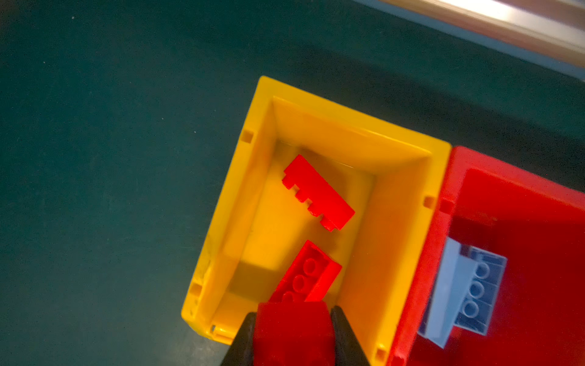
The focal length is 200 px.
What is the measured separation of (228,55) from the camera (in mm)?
203

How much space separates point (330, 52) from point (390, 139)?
0.419 feet

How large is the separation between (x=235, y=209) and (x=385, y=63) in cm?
19.5

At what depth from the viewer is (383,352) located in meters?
0.120

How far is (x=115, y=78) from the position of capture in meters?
0.203

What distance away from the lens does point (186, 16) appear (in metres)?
0.204

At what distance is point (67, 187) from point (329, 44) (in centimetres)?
29.0

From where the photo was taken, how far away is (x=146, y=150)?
0.201 metres

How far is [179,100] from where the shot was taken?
20.2 centimetres

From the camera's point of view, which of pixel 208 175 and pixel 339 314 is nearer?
pixel 339 314

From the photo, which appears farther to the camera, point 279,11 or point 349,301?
point 279,11

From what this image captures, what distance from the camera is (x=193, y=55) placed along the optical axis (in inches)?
8.00

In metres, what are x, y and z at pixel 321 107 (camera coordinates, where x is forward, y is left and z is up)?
(0.126, -0.019, 0.048)

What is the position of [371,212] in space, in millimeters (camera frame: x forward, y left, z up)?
(182, -72, -18)

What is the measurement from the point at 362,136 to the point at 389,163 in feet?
0.131

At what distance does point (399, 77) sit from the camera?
0.202 m

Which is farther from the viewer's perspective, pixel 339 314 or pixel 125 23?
pixel 125 23

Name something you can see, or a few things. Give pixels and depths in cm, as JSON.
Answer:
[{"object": "red lego", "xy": [294, 335], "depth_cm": 7.0}]
